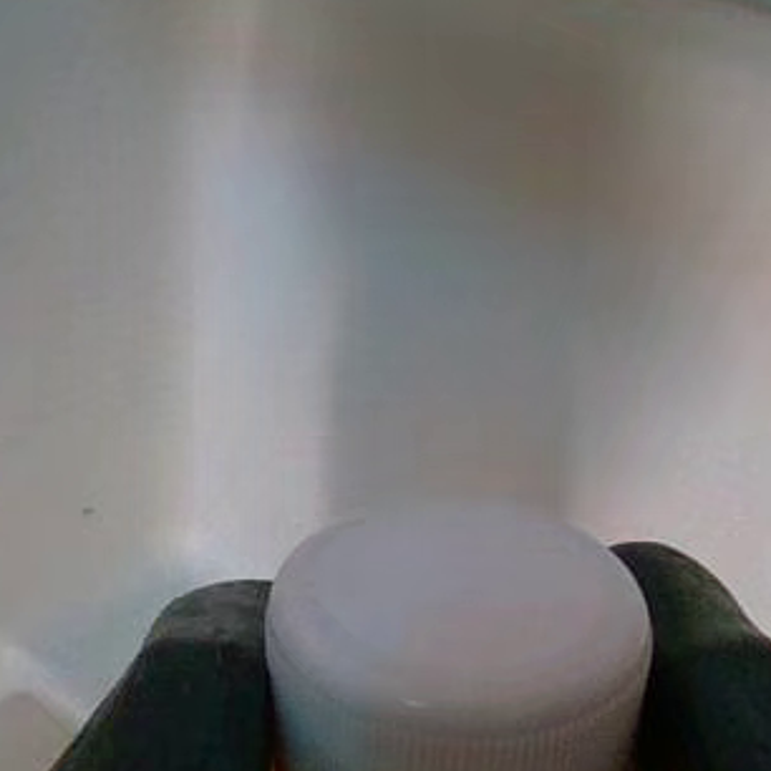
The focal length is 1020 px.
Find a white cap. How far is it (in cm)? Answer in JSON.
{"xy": [459, 646], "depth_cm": 6.9}
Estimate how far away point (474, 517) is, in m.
0.08
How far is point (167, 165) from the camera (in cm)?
21.3
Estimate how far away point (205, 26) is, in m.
0.20
